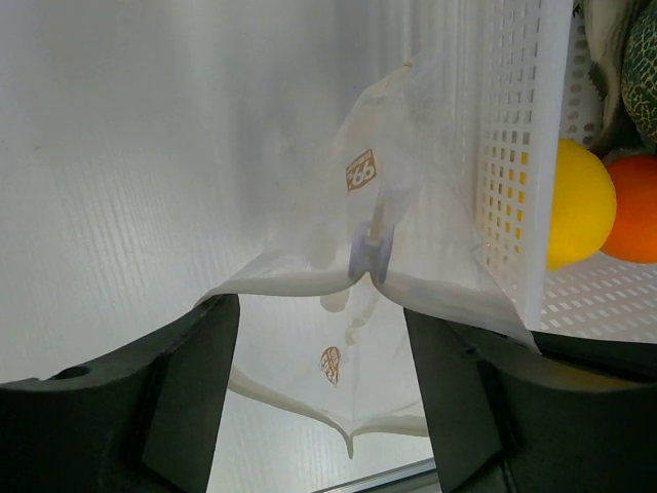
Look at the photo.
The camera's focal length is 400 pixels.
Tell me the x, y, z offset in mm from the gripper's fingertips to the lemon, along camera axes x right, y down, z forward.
(158, -53, 93)
